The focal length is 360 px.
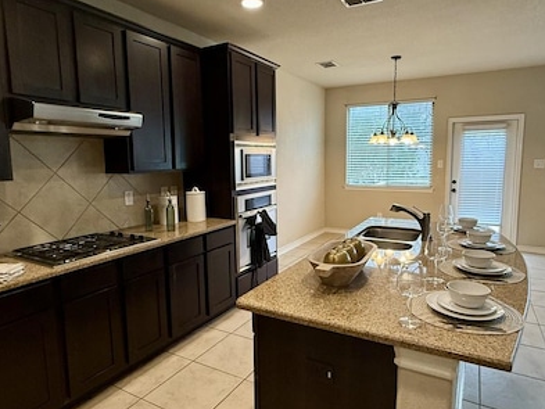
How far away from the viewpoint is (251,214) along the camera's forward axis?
3.50m

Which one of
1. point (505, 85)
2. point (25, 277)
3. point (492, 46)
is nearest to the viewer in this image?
point (25, 277)

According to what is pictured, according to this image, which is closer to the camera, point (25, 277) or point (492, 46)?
point (25, 277)

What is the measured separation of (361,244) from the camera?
1.70 meters

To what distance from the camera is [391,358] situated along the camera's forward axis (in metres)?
1.22

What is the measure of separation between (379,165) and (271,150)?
2863 mm

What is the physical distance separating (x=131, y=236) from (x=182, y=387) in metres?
1.09

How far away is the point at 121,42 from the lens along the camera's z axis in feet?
8.30

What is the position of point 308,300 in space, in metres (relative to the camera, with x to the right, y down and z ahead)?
(0.15, 0.38, 1.43)

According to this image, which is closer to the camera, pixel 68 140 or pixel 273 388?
pixel 273 388

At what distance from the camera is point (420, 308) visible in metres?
1.34

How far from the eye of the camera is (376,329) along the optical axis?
3.88ft

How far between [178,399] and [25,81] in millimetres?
2078

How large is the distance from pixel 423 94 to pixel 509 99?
3.83ft

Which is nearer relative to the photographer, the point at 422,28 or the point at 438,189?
the point at 422,28

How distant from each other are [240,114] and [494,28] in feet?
8.50

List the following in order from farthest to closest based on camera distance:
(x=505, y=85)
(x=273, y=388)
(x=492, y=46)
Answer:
(x=505, y=85) → (x=492, y=46) → (x=273, y=388)

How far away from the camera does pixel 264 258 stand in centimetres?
363

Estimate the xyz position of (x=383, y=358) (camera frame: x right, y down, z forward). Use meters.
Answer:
(0.39, 0.54, 1.24)

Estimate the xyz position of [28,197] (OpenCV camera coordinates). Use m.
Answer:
(-1.57, -0.05, 2.36)

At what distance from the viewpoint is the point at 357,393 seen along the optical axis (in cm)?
131

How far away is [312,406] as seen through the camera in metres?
1.43

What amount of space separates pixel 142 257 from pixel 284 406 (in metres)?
1.42
